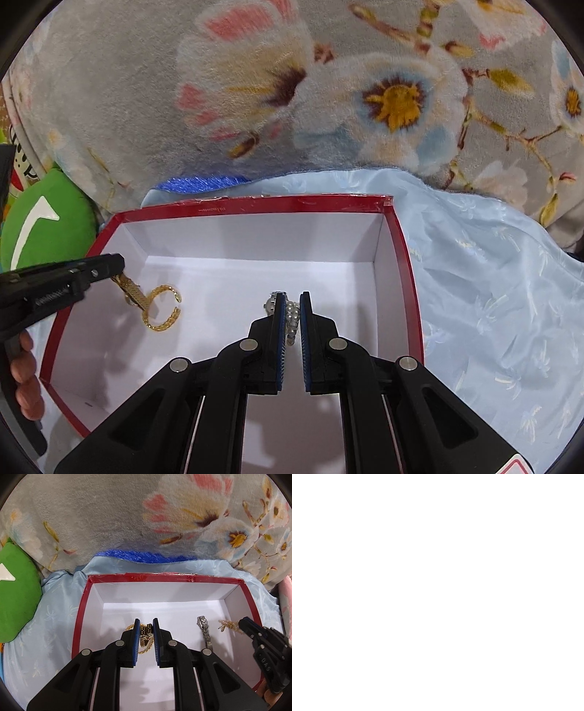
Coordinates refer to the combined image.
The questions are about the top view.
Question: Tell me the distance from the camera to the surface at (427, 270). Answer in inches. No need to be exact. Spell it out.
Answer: eight inches

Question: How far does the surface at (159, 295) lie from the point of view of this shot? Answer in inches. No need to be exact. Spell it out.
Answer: ten inches

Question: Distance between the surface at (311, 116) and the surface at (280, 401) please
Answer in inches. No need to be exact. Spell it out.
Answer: eleven inches

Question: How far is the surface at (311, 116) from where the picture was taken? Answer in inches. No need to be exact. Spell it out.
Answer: nine inches

